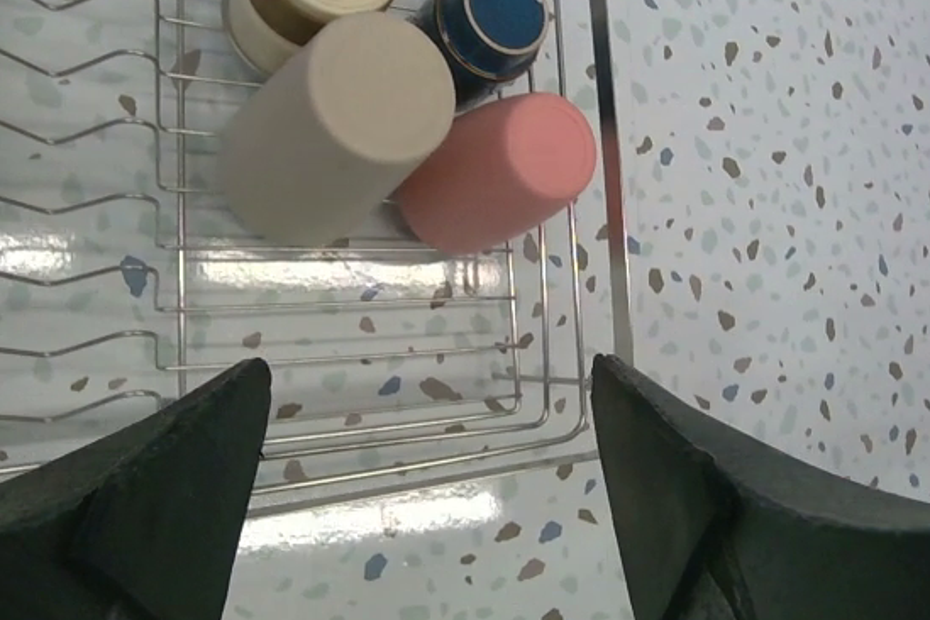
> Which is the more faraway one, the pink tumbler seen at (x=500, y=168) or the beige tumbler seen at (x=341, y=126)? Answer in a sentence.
Ranking the pink tumbler seen at (x=500, y=168) and the beige tumbler seen at (x=341, y=126) by depth, the farther comes out as the pink tumbler.
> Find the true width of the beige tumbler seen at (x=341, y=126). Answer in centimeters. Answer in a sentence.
The span of the beige tumbler seen at (x=341, y=126) from edge to edge is 7cm.
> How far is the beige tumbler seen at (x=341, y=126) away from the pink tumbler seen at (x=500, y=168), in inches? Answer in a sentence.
The beige tumbler seen at (x=341, y=126) and the pink tumbler seen at (x=500, y=168) sit about 3in from each other.
